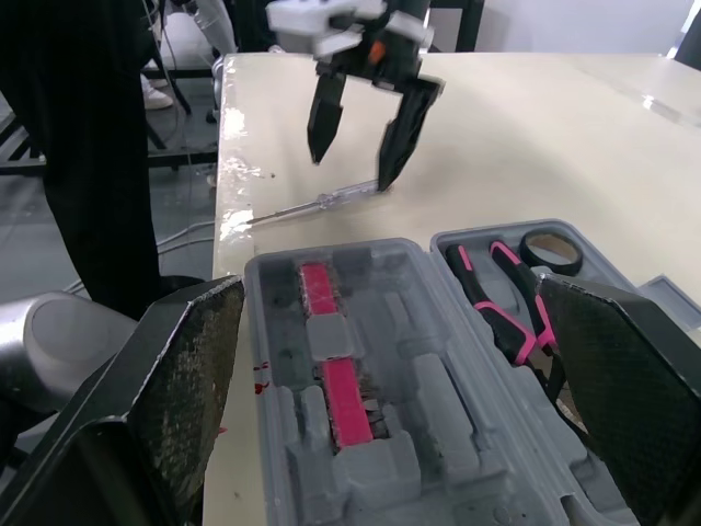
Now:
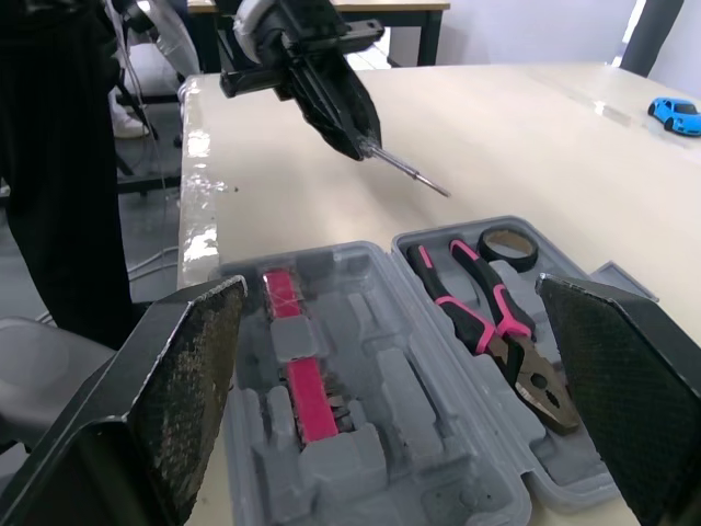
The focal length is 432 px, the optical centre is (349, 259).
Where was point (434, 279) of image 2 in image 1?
[473, 283]
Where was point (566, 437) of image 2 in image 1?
hidden
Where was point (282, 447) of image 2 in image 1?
[316, 449]
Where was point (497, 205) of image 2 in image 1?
[540, 206]
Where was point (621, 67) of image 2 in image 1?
[676, 59]
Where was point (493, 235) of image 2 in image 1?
[535, 238]
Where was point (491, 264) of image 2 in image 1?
[533, 270]
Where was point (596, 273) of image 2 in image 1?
[645, 286]
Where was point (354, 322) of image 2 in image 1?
[390, 323]
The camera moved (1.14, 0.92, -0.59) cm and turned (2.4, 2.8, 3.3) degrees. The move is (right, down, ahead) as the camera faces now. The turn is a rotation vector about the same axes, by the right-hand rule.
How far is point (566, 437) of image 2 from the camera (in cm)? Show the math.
In image 1: hidden, so can't triangulate
Depth by eye ≈ 20.5 cm
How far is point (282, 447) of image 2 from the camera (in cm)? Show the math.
In image 1: (316, 449)
Lens distortion: small
Without the rotation = (316, 449) rotated by (-2.4, -2.8, -3.3) degrees = (306, 474)
Disparity in y = 474 - 447 = 27 px
Pixels from centre = 474 - 259 = 215 px
Depth = (focal length · move down - pixels from centre · move ahead) / disparity = (432 · 0.92 - 215 · (-0.59)) / 27 = (397.44 - (-126.85)) / 27 = 524.29 / 27 = 19.4 cm
